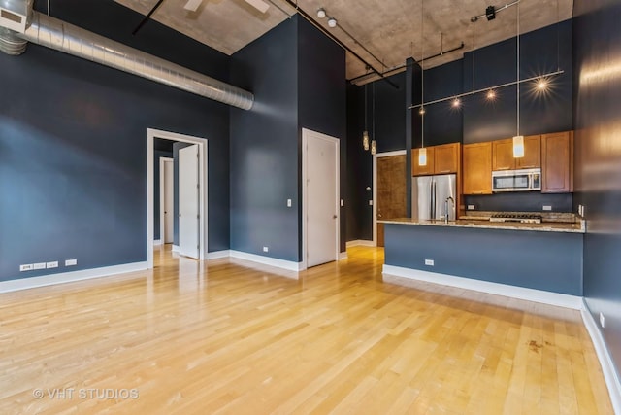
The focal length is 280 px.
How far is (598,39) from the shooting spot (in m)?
2.41

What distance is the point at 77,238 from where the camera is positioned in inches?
166

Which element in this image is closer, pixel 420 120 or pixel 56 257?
pixel 56 257

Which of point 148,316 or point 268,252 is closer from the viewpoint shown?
point 148,316

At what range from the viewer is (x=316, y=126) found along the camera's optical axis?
5320 mm

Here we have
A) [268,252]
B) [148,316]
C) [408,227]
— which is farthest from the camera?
[268,252]

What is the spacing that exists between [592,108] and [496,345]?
2.38 meters

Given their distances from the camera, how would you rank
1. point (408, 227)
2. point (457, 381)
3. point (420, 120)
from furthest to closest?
point (420, 120) → point (408, 227) → point (457, 381)

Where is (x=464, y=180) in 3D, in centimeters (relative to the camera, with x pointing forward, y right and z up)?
(577, 320, 56)

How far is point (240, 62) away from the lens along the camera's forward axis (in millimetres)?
5965

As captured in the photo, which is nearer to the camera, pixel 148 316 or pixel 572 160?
pixel 148 316

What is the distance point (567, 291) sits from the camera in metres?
3.17

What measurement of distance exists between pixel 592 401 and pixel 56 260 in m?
5.91

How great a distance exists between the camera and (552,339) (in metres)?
2.46

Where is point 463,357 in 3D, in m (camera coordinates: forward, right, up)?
(2.17, 1.19, -1.16)

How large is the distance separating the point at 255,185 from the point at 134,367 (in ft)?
13.1

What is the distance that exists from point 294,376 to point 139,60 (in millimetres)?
4570

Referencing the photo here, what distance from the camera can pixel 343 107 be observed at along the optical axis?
19.7 feet

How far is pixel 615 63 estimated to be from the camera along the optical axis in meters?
1.78

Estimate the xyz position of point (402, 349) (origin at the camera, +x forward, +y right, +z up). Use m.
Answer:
(2.28, 0.75, -1.16)

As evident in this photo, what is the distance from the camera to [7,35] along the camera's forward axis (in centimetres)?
333

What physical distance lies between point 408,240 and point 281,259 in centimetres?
226

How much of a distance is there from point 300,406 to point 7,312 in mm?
3505
